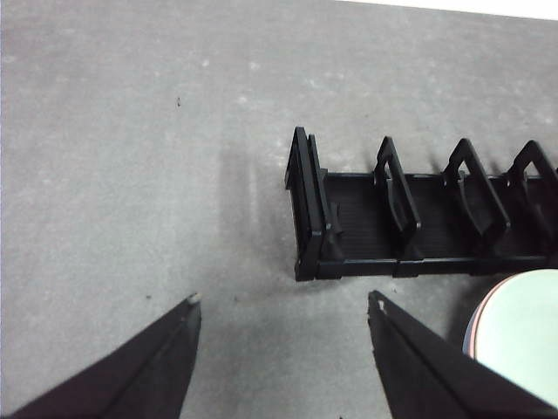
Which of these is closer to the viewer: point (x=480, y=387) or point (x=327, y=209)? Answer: Point (x=480, y=387).
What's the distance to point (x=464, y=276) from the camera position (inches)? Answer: 15.2 inches.
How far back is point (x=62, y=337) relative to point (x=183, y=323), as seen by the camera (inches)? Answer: 8.0 inches.
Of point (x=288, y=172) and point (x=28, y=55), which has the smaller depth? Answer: Point (x=288, y=172).
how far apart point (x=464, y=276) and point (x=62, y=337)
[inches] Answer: 14.0 inches.
